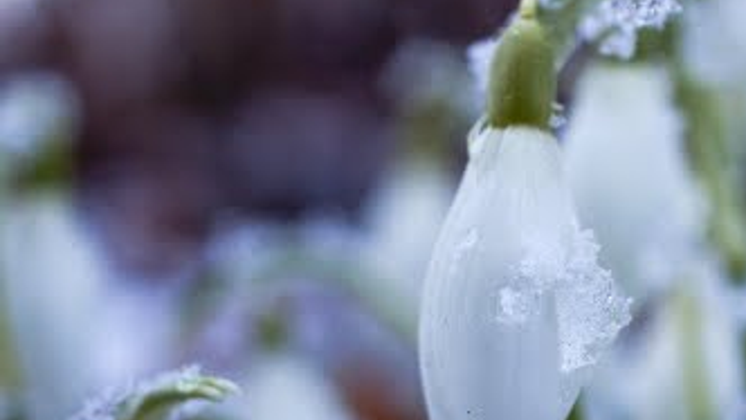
The out-of-focus white blossom located at (634, 174) and the snowdrop flower located at (511, 279): which of them is farther from the lens?

the out-of-focus white blossom

the depth at the clump of snow located at (571, 299) (centimetres)?

15 cm

